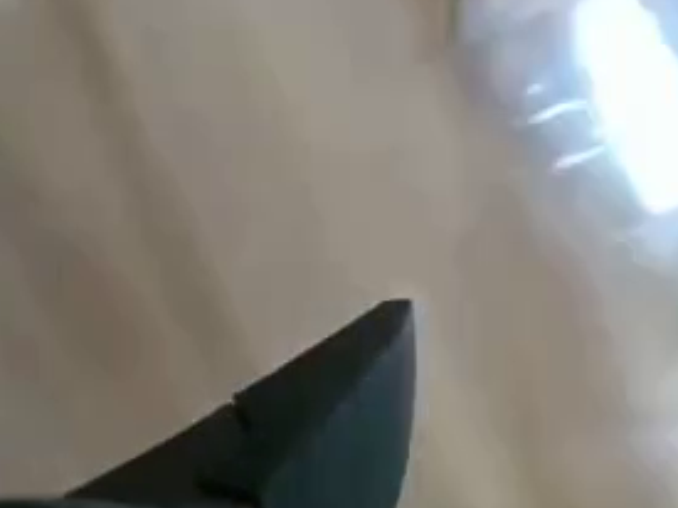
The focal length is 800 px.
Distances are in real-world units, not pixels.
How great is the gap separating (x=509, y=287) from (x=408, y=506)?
6.5cm

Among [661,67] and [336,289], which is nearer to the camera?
[336,289]

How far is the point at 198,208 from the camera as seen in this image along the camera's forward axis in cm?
18.3

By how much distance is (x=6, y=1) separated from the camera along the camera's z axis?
0.548 feet

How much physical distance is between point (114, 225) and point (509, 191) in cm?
10.8

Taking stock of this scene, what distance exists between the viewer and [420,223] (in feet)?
0.695

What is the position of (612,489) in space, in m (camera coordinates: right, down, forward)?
(0.085, 0.074, 0.243)

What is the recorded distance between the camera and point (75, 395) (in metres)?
0.170

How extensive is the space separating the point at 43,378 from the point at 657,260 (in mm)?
187

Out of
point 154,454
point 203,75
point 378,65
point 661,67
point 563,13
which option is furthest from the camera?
point 661,67

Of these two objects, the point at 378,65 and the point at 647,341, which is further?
the point at 647,341

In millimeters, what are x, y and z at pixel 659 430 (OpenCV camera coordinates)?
(106, 60, 255)

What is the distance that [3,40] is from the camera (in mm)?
166

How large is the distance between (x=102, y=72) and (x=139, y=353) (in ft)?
0.189

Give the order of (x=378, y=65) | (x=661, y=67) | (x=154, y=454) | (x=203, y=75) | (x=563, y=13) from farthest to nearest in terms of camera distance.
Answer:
(x=661, y=67), (x=563, y=13), (x=378, y=65), (x=203, y=75), (x=154, y=454)

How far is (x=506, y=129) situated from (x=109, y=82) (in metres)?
0.109

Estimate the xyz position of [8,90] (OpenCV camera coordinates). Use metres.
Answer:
(-0.061, -0.032, 0.167)

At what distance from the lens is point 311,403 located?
0.077m

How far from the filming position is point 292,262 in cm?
19.3

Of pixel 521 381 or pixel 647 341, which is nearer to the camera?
pixel 521 381

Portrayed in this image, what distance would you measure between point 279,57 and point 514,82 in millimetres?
75

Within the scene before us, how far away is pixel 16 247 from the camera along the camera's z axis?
0.166 meters

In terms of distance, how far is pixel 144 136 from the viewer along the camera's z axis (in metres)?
0.178
